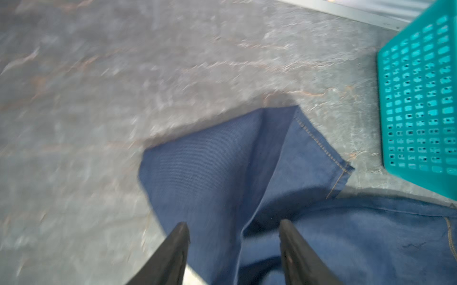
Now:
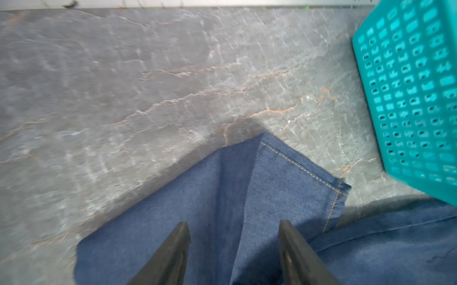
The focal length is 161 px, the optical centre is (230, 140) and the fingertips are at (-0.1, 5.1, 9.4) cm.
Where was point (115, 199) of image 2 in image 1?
[172, 128]
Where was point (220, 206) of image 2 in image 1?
[255, 152]
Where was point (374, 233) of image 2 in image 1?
[367, 207]
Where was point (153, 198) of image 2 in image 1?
[205, 132]
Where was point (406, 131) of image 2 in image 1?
[408, 139]
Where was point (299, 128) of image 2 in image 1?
[323, 113]
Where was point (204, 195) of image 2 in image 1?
[243, 141]
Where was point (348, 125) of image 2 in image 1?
[361, 121]
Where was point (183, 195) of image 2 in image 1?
[229, 135]
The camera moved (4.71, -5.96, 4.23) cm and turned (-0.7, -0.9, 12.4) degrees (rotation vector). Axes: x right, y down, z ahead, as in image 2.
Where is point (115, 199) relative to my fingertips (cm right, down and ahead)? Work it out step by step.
In image 1: (172, 128)
Lens distortion: small, but non-square pixels can throw off triangulation
Estimated depth ~ 16.7 cm
Right of the camera ~ -12.1 cm
Down from the camera ~ 5.7 cm
Offset = (right, down, depth) - fingertips = (-12.1, 5.7, 16.7) - (-0.1, 5.1, 9.4) = (-12.0, 0.6, 7.3) cm
Between the fingers? no
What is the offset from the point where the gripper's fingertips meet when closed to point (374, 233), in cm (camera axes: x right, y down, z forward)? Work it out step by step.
In image 1: (367, 207)
Lens distortion: small
With the camera's turn undone = (367, 207) rotated by (0.7, 0.9, -12.4) degrees = (382, 174)
Shift in y = 174 - 233 = -59 px
Pixels from centre = 174 - 140 = 34 px
Depth = (focal length * move down - pixels from centre * move ahead) / shift = (161 * (-5.96) - 34 * 4.23) / (-59) = (-959.56 - 143.82) / (-59) = -1103.38 / (-59) = 18.7 cm
Right of the camera ~ 16.7 cm
Down from the camera ~ 10.2 cm
Offset = (right, down, depth) - fingertips = (16.7, 10.2, 18.7) - (-0.1, 5.1, 9.4) = (16.8, 5.1, 9.3) cm
Between the fingers? no
